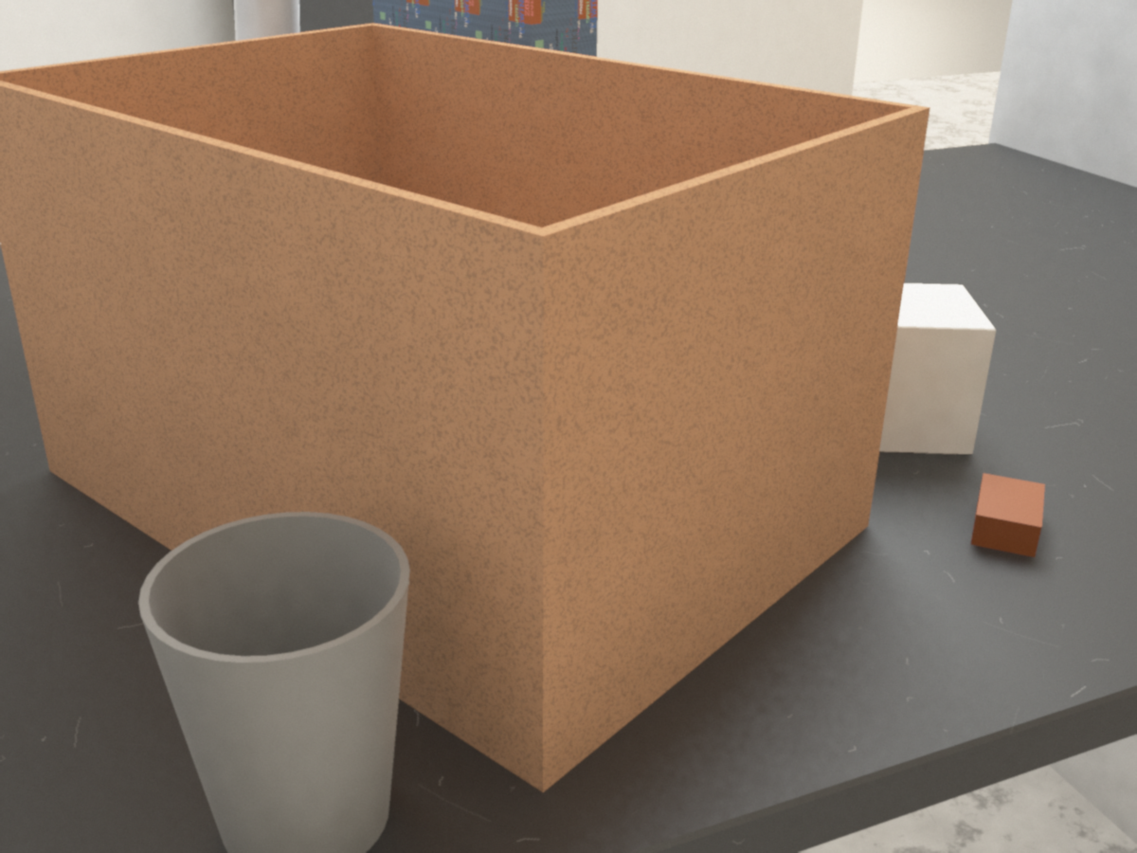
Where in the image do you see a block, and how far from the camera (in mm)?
(1008, 515), 596 mm

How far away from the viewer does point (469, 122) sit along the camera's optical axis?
707 millimetres

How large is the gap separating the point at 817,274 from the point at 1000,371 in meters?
0.375

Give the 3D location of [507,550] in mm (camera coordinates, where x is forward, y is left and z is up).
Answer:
(407, 21, -43)

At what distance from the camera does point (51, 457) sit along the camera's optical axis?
25.82 inches

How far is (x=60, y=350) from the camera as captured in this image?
599 millimetres

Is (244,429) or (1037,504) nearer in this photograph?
(244,429)

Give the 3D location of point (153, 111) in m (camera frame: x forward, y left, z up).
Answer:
(0.640, 0.229, 0.174)

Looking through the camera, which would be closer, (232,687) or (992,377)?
(232,687)

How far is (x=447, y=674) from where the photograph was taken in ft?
1.509

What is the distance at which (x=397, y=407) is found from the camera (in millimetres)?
422

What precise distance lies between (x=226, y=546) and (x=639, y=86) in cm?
34.0

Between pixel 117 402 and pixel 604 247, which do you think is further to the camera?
pixel 117 402

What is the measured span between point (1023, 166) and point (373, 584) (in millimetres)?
1137

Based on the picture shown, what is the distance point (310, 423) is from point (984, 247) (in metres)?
0.777

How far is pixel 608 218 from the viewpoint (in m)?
0.366

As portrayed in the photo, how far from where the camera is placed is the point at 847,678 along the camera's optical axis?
50.6 centimetres

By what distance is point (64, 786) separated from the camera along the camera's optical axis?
1.457ft
